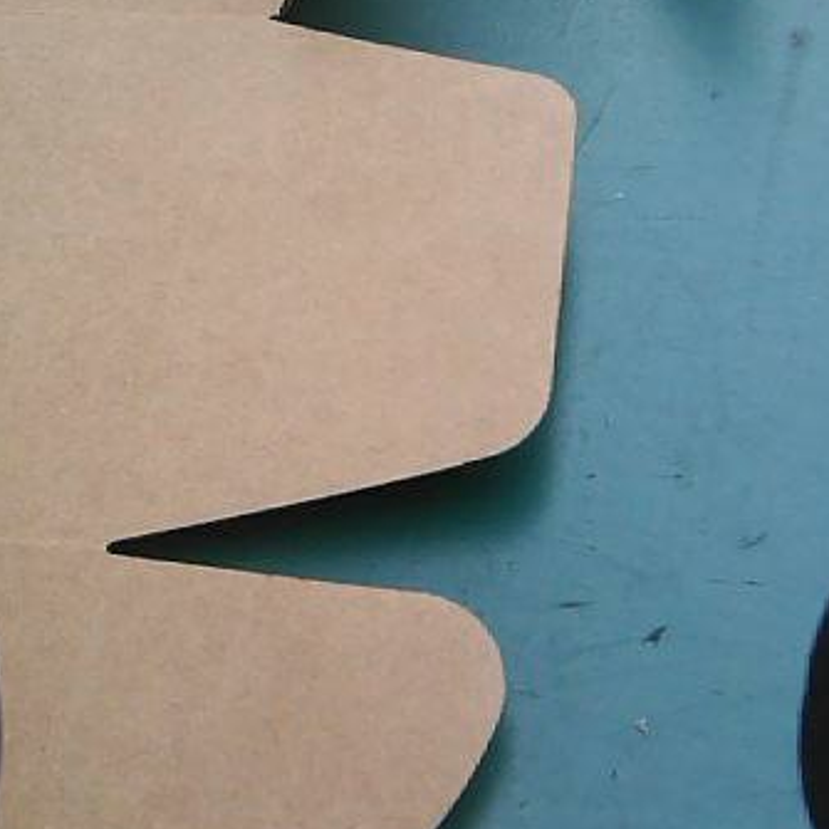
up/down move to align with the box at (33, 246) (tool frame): 2.1cm down
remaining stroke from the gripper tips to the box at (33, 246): 23.9cm
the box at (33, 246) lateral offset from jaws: 10.2cm left
